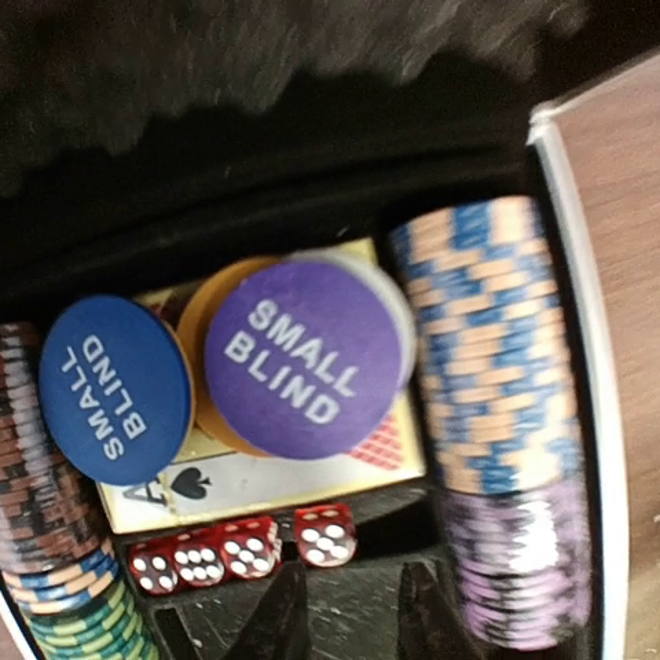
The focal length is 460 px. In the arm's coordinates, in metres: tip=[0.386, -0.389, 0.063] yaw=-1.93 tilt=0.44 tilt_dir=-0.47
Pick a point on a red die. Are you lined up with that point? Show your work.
Red die: pixel (325, 528)
Going straight down, the gripper lands at: (345, 529)
Error right in the picture ≈ -0.006 m
Error up in the picture ≈ 0.000 m
Picture right, in the arm's axes = (cos(yaw), sin(yaw)) = (cos(-1.93), sin(-1.93)) = (-0.352, -0.936)
Picture up, in the arm's axes = (-sin(yaw), cos(yaw)) = (0.936, -0.352)
Move = error right × picture right + error up × picture up = -0.006 × (-0.352, -0.936) + 0.000 × (0.936, -0.352) = (0.002, 0.006) m
New position = tip + move = (0.386, -0.389) + (0.002, 0.006) = (0.388, -0.383) m
Distance to move = √(0.002² + 0.006²) = 0.006 m
Lined up (within 0.02 m)? 0.006 < 0.02, so yes
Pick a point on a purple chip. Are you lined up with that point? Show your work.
Purple chip: pixel (303, 351)
Going straight down, the gripper lands at: (345, 529)
Error right in the picture ≈ -0.012 m
Error up in the picture ≈ 0.051 m
Picture right, in the arm's axes = (cos(yaw), sin(yaw)) = (cos(-1.93), sin(-1.93)) = (-0.352, -0.936)
Picture up, in the arm's axes = (-sin(yaw), cos(yaw)) = (0.936, -0.352)
Move = error right × picture right + error up × picture up = -0.012 × (-0.352, -0.936) + 0.051 × (0.936, -0.352) = (0.052, -0.007) m
New position = tip + move = (0.386, -0.389) + (0.052, -0.007) = (0.438, -0.396) m
Distance to move = √(0.052² + (-0.007)²) = 0.052 m
Lined up (within 0.02 m)? 0.052 ≥ 0.02, so no
